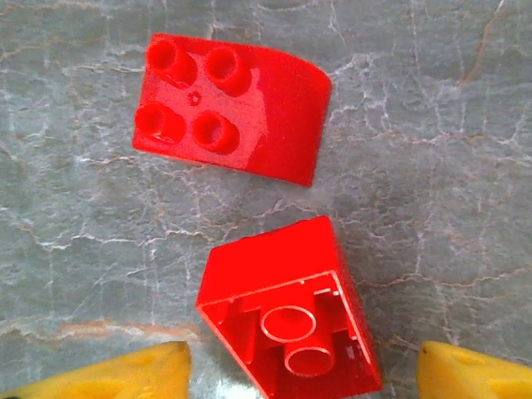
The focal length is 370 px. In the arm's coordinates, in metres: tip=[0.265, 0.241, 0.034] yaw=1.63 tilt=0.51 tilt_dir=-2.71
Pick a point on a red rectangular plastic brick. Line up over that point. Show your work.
Red rectangular plastic brick: at (277, 297)
Spot straight below the gripper: (304, 359)
Error right in the picture ≈ -0.005 m
Error up in the picture ≈ 0.017 m
Picture right, in the arm's axes = (cos(yaw), sin(yaw)) = (cos(1.63), sin(1.63)) = (-0.059, 0.998)
Picture up, in the arm's axes = (-sin(yaw), cos(yaw)) = (-0.998, -0.059)
Move = error right × picture right + error up × picture up = -0.005 × (-0.059, 0.998) + 0.017 × (-0.998, -0.059) = (-0.017, -0.006) m
Goal = tip + move = (0.265, 0.241) + (-0.017, -0.006) = (0.248, 0.235) m
Length of the move = √((-0.017)² + (-0.006)²) = 0.018 m
Lined up before the move (within 0.02 m)? 0.018 < 0.02, so yes
